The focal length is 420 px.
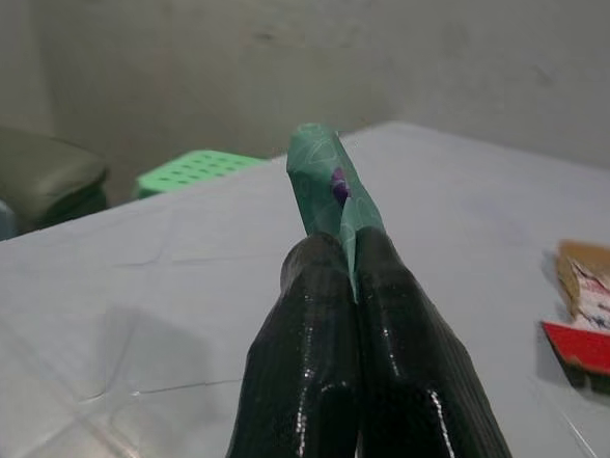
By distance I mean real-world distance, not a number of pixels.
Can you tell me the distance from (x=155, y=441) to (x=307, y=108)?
81.6cm

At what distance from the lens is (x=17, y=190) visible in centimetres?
79.9

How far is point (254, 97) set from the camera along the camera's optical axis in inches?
37.87

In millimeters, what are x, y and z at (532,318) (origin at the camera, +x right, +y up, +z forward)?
(159, -62, 294)

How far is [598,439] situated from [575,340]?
0.219 ft

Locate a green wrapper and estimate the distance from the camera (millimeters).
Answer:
(328, 184), 121 millimeters

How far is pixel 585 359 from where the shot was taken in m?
0.241

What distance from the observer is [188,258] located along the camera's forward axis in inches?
11.93

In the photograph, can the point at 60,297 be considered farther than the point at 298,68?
No

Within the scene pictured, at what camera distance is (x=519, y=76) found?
821 mm

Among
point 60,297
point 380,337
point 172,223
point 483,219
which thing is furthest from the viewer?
point 483,219

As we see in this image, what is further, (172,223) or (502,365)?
(172,223)

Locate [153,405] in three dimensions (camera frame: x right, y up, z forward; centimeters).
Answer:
(-7.1, -8.2, 19.4)

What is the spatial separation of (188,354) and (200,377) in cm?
1.8

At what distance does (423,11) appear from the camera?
2.628 feet

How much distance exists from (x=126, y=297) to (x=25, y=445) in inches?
3.79

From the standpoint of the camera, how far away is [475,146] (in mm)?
816

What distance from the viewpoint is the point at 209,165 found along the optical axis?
0.863 m
